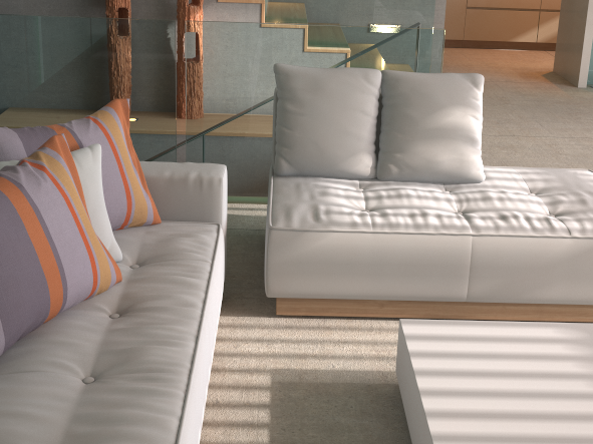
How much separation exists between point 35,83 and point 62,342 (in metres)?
2.44

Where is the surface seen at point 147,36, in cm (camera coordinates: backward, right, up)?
(-448, -76, 95)

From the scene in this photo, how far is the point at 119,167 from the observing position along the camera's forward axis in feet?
10.4

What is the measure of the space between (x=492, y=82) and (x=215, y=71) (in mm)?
4301

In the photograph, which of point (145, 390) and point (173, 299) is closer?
point (145, 390)

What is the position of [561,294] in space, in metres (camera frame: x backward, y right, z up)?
(-3.48, 1.04, -0.28)

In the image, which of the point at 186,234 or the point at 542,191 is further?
the point at 542,191

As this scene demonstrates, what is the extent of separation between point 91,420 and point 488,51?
8.51m

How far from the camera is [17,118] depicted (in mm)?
4629

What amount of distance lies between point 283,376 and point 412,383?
589 millimetres

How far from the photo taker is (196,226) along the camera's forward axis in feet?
11.0

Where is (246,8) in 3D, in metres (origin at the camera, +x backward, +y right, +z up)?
(-6.43, -0.37, 1.57)

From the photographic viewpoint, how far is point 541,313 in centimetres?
355

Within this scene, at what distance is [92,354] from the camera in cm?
245

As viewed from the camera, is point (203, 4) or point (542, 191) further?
point (203, 4)

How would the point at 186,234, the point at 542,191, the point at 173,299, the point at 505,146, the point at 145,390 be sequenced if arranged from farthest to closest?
the point at 505,146, the point at 542,191, the point at 186,234, the point at 173,299, the point at 145,390

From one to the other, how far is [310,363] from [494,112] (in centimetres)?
433

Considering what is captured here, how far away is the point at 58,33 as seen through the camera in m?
4.47

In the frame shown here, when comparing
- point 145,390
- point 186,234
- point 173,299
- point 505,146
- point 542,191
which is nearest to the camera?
point 145,390

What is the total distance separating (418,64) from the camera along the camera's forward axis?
4548 mm

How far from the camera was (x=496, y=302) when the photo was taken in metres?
3.50

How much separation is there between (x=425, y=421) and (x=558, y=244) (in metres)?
1.24

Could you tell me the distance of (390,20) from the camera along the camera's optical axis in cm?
656
